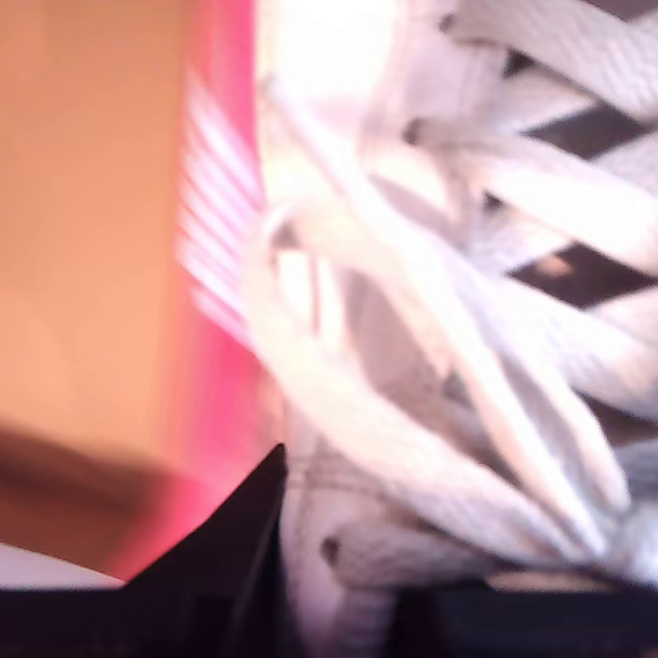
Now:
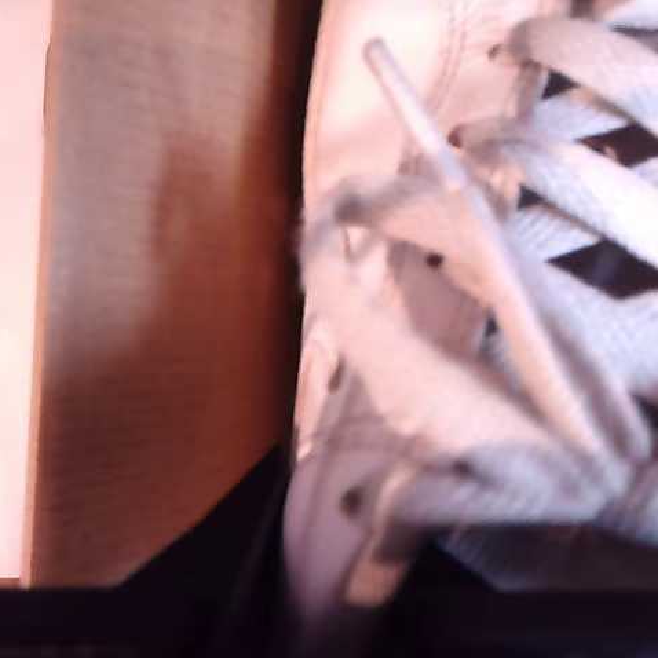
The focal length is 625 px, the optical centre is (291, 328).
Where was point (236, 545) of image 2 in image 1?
on the gripper
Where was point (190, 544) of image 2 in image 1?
on the gripper
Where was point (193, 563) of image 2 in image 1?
on the gripper
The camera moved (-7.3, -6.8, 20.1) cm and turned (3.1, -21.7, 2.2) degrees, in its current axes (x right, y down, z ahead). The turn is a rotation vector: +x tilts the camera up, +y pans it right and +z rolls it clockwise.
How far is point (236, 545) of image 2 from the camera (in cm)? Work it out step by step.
In image 1: it moves with the camera, so can't triangulate
Depth by eye ≈ 8.8 cm
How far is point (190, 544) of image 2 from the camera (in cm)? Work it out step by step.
In image 1: it moves with the camera, so can't triangulate
Depth by eye ≈ 8.8 cm
